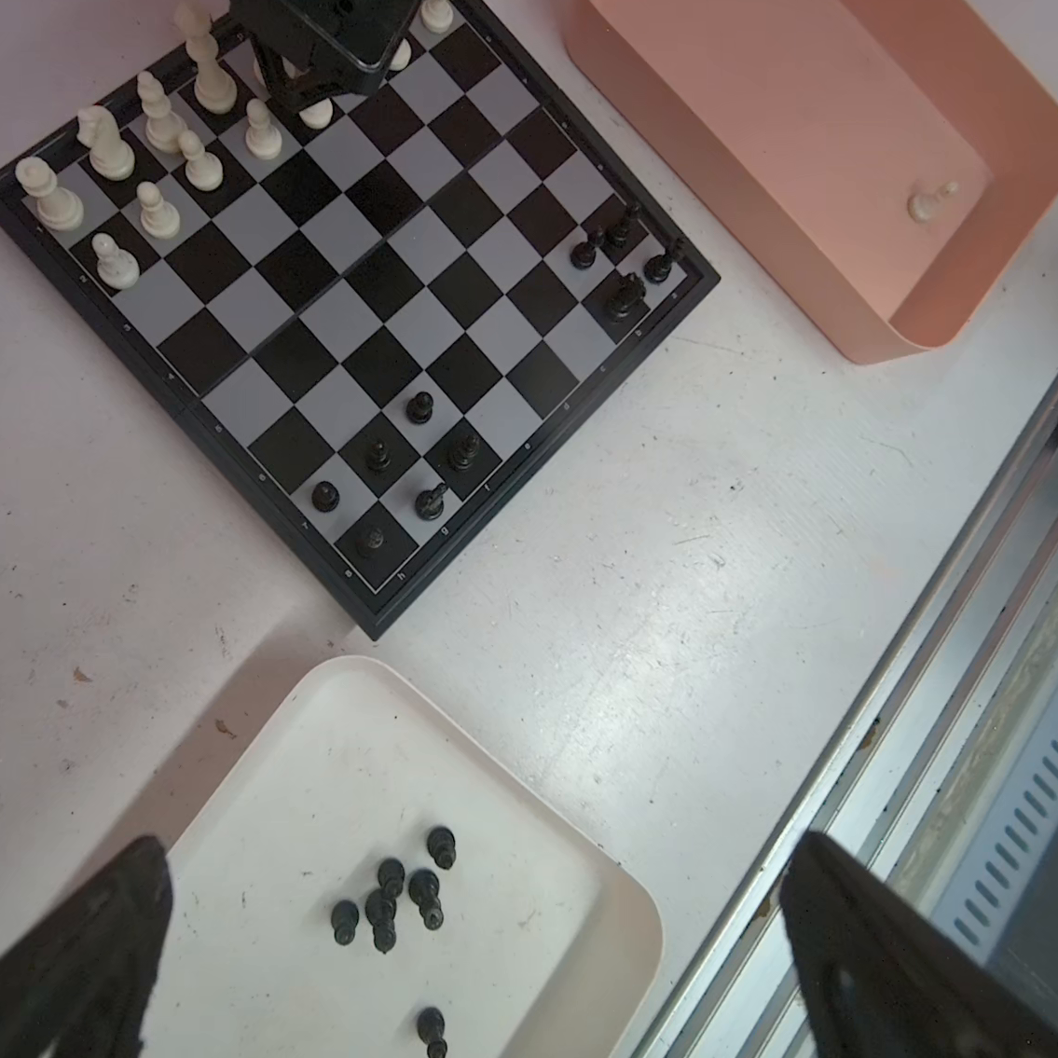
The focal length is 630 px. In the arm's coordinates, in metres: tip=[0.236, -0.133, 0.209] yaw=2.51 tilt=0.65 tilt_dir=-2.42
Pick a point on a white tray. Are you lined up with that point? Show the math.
White tray: pixel (278, 1007)
Going straight down, the gripper lands at: (395, 719)
Offset right in the image ≈ -0.049 m
Offset up in the image ≈ -0.110 m
Image right, in the arm's axes = (cos(yaw), sin(yaw)) = (cos(2.51), sin(2.51)) = (-0.807, 0.590)
Image up, in the arm's axes = (-sin(yaw), cos(yaw)) = (-0.590, -0.807)
Move = offset right * image right + offset up * image up = -0.049 * (-0.807, 0.590) + (-0.110) * (-0.590, -0.807) = (0.104, 0.060) m
Goal = tip + move = (0.236, -0.133) + (0.104, 0.060) = (0.340, -0.073) m
Length of the move = sqrt(0.104^2 + 0.060^2) = 0.120 m
Lined up (within 0.02 m)? 0.120 >= 0.02, so no
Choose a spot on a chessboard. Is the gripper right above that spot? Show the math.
Chessboard: pixel (365, 277)
Going straight down, the gripper lands at: (395, 719)
Offset right in the image ≈ -0.018 m
Offset up in the image ≈ 0.190 m
Image right, in the arm's axes = (cos(yaw), sin(yaw)) = (cos(2.51), sin(2.51)) = (-0.807, 0.590)
Image up, in the arm's axes = (-sin(yaw), cos(yaw)) = (-0.590, -0.807)
Move = offset right * image right + offset up * image up = -0.018 * (-0.807, 0.590) + 0.190 * (-0.590, -0.807) = (-0.098, -0.164) m
Goal = tip + move = (0.236, -0.133) + (-0.098, -0.164) = (0.138, -0.297) m
Length of the move = sqrt((-0.098)^2 + (-0.164)^2) = 0.191 m
Lined up (within 0.02 m)? 0.191 >= 0.02, so no
